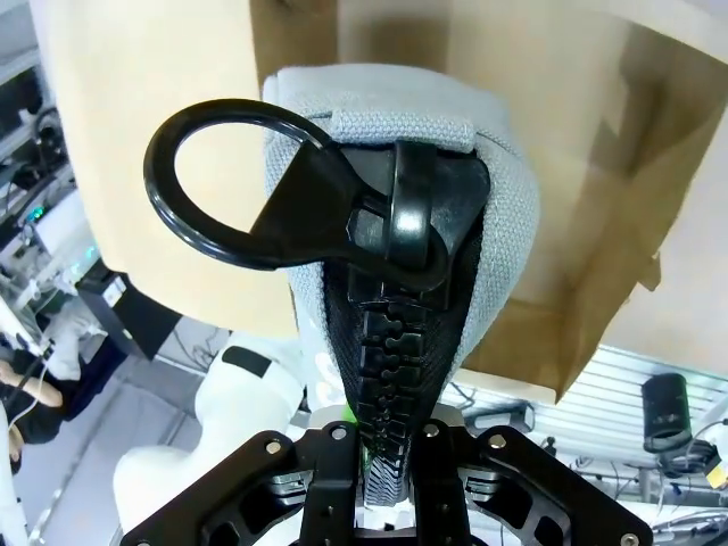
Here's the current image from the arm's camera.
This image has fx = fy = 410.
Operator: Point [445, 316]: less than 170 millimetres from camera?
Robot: yep
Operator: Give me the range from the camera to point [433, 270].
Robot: 93 millimetres
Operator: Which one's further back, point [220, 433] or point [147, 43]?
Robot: point [220, 433]
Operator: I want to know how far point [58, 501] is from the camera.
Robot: 2452 millimetres
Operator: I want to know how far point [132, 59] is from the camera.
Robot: 162 millimetres
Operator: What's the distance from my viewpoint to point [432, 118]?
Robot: 94 millimetres
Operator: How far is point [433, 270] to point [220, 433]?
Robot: 357 millimetres
